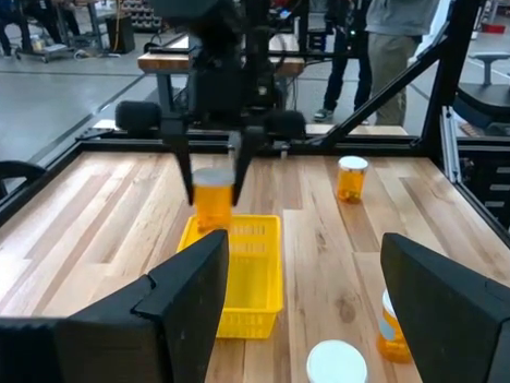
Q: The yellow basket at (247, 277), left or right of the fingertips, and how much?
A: 4.8 cm left
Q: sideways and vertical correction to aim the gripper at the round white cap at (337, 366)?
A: 3.4 cm right; 16.1 cm down
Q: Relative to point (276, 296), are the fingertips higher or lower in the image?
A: Higher
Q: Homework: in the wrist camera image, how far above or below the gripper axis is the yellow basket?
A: 19.2 cm down
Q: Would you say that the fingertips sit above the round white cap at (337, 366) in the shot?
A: Yes
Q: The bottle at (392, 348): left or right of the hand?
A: Right
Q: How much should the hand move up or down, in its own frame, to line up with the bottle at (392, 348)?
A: 20.1 cm down
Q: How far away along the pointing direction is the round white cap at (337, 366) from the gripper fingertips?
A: 10.8 cm
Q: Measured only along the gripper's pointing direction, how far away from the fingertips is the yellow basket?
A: 27.1 cm
